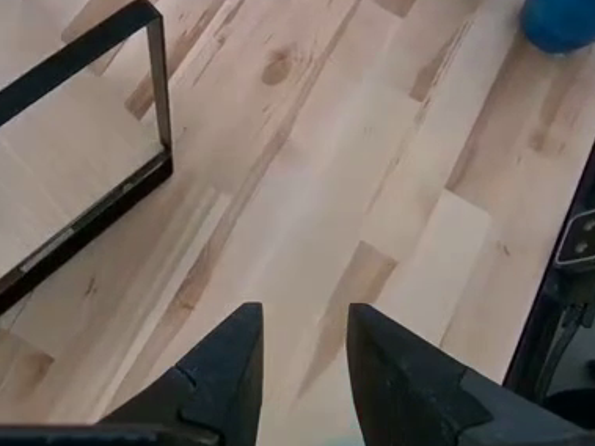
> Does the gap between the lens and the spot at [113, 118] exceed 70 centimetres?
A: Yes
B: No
B
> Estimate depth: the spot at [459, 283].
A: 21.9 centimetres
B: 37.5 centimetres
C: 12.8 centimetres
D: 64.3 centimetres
B
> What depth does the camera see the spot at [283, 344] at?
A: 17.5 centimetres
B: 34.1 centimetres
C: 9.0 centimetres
B
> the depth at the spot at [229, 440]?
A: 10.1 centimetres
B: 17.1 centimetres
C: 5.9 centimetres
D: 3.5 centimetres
C
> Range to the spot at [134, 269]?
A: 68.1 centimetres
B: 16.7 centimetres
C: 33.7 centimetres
C
